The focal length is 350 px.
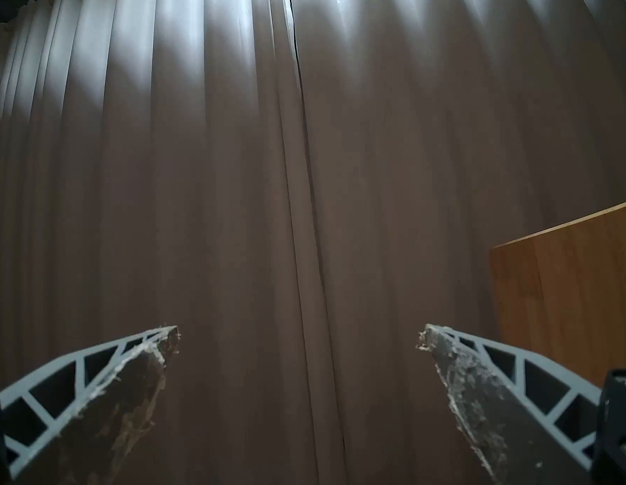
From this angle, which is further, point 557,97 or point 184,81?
point 184,81

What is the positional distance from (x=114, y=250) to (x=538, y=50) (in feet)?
5.448

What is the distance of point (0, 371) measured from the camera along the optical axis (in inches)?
49.98

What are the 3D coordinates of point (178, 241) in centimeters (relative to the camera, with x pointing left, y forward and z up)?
(46.2, 115.8, 0.3)

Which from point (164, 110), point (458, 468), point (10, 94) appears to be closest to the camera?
point (458, 468)

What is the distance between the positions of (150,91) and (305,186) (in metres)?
0.782

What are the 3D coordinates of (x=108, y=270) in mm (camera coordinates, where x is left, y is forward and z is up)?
(746, 1190, -104)

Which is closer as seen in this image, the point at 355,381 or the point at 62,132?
the point at 355,381

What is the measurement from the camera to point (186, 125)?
124.2cm

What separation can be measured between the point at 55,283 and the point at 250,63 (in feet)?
3.761

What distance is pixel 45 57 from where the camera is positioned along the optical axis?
1505 mm

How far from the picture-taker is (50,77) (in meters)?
1.474

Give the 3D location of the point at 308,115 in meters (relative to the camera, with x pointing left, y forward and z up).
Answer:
(0.015, 1.129, 0.425)

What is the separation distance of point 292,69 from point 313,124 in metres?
0.231

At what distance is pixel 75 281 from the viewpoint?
1235 mm

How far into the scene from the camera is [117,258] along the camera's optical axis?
1.195 meters

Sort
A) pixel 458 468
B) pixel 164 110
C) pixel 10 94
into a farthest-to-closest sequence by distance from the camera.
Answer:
pixel 10 94 → pixel 164 110 → pixel 458 468

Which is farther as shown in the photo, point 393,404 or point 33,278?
point 33,278

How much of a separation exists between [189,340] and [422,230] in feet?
2.658

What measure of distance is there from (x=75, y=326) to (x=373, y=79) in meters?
1.416

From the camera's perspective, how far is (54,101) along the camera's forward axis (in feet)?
4.789

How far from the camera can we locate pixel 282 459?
96.0 cm

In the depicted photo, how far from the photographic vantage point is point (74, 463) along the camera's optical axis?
6.2 centimetres
